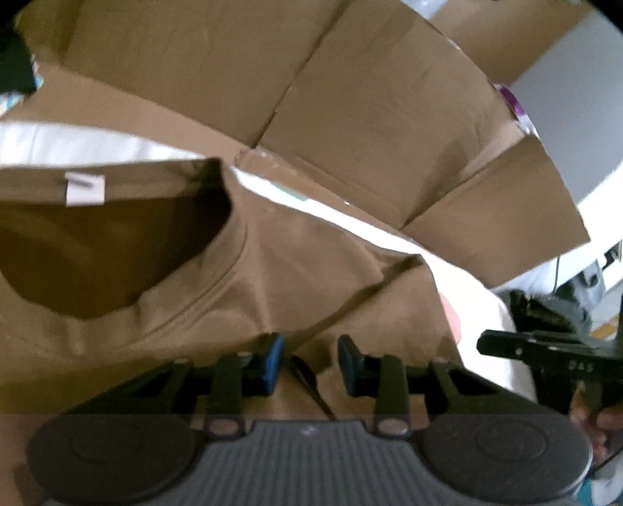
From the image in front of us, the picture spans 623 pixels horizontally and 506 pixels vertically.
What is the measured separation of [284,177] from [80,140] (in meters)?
0.215

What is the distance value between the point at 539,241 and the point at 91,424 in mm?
474

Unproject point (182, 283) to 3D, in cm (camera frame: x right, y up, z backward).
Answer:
(-6.8, -0.9, -14.3)

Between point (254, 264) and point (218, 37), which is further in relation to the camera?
point (218, 37)

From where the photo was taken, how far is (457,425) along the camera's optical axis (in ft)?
0.171

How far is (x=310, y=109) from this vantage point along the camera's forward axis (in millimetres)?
274

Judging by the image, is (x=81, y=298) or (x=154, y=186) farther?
(x=154, y=186)

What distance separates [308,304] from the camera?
7.36 inches

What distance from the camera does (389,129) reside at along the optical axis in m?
0.278

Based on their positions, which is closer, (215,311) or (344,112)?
(215,311)

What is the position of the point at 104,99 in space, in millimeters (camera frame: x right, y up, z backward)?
(-239, 196, -227)

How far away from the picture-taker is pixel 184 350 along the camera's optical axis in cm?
12.7

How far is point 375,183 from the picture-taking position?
0.326 metres

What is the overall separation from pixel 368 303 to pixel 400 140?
0.194 m

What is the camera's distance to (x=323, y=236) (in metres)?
0.232

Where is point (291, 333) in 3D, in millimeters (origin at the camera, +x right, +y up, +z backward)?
(-11, -39, -167)

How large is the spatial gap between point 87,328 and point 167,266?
0.058 m

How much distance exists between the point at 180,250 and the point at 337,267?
118 mm

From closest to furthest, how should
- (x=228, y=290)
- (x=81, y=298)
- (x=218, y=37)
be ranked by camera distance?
(x=81, y=298) → (x=228, y=290) → (x=218, y=37)

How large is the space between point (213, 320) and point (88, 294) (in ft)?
0.225

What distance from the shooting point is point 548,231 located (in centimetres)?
29.8

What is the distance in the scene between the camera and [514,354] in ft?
0.592

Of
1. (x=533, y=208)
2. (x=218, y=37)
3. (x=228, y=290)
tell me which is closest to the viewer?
(x=228, y=290)
